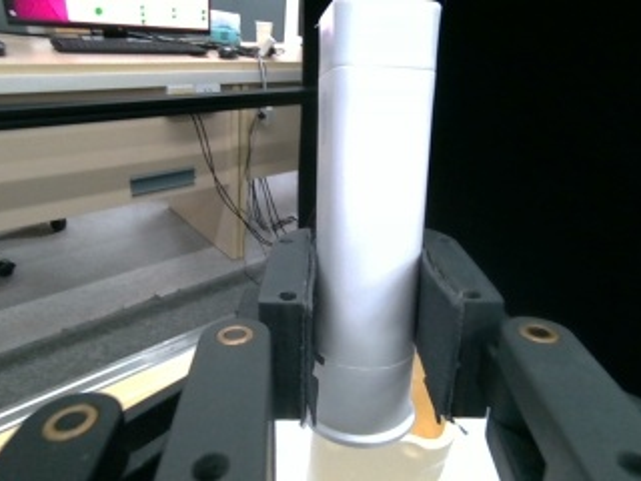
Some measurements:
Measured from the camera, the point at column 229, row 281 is 5.2 ft away.
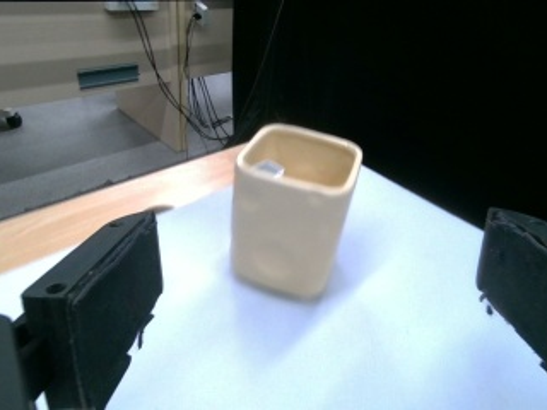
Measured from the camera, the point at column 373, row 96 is 3.4 ft away.
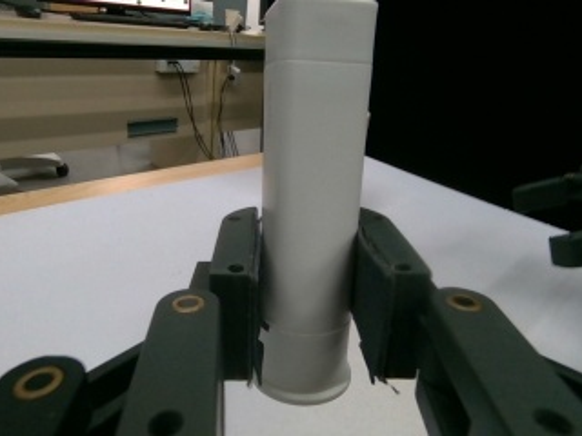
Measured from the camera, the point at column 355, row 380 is 0.8 ft away.
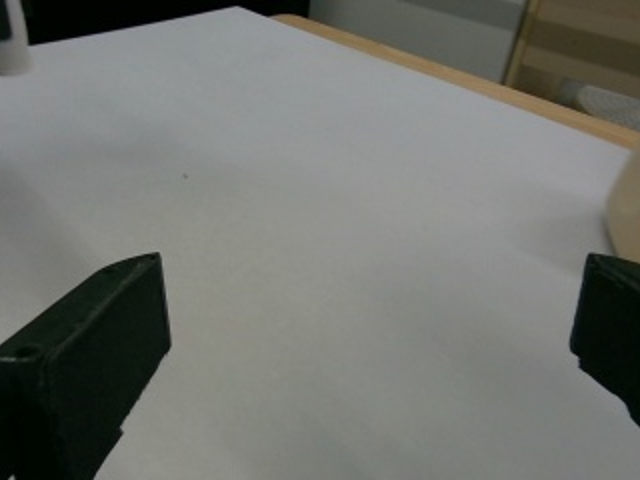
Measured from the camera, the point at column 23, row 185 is 0.9 ft away.
